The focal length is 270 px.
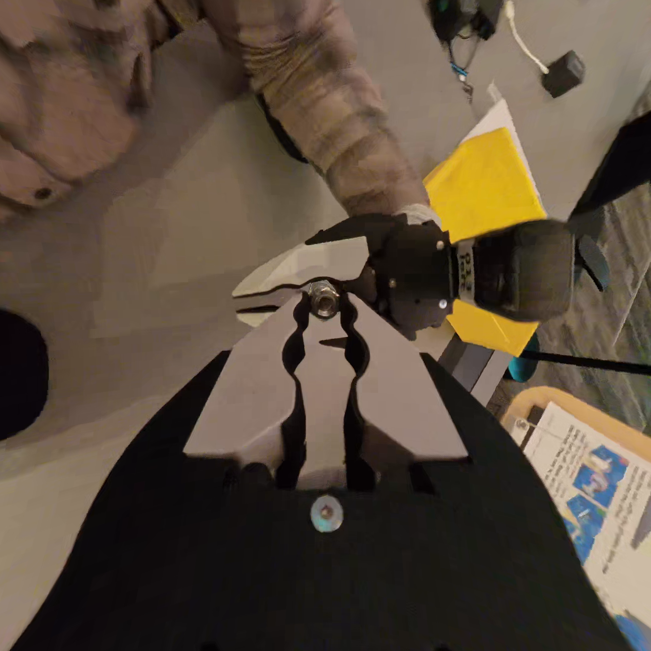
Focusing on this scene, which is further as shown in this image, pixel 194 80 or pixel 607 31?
pixel 607 31

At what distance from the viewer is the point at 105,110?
217mm

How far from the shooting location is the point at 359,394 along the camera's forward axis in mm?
78

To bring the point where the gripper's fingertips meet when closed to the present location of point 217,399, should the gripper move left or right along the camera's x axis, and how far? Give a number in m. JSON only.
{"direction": "left", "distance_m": 0.031}

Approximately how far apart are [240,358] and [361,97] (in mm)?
257

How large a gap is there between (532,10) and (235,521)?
113.0 centimetres

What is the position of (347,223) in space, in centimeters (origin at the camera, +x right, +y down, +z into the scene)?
(1.4, -6.4, 17.2)

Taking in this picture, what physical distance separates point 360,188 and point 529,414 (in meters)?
0.335

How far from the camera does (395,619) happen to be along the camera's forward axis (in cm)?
3.8

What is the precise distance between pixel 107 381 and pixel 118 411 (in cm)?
3.4

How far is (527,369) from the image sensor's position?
5.798 ft

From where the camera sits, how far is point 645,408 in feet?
9.760

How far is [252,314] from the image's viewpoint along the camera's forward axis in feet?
0.556

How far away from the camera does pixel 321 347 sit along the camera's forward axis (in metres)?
0.394

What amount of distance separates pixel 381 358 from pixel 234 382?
0.156 feet

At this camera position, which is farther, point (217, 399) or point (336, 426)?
point (336, 426)

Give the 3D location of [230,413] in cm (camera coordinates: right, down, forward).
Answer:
(-2.5, 2.3, 7.2)

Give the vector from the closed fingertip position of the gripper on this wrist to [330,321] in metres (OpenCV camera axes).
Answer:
(0.003, 0.013, 0.026)

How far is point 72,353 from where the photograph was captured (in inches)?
10.62

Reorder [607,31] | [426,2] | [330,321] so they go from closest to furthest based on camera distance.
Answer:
1. [330,321]
2. [426,2]
3. [607,31]

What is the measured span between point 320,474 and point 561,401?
0.332 m

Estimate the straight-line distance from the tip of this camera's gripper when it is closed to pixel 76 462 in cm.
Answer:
31.8

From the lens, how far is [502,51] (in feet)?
2.016

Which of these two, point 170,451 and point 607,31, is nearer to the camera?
point 170,451

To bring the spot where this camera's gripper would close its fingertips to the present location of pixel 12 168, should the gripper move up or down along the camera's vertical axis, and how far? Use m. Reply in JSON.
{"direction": "up", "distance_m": 0.092}

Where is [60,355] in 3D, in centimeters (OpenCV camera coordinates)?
(-25.8, 2.9, 26.6)

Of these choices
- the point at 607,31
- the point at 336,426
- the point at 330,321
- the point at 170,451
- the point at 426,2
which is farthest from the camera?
the point at 607,31
